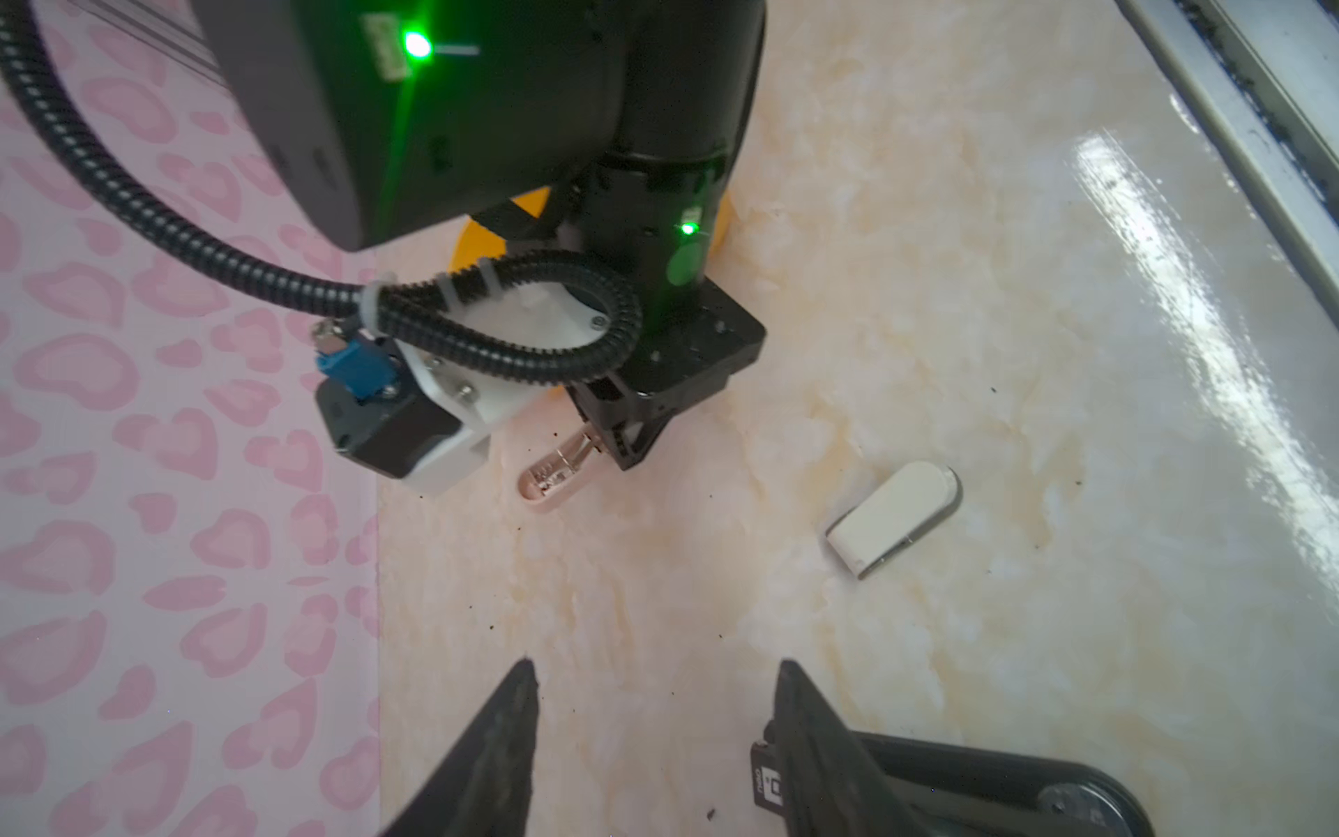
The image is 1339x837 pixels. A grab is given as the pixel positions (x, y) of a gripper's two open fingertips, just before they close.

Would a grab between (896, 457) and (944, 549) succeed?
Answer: Yes

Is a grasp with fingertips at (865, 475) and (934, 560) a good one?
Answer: Yes

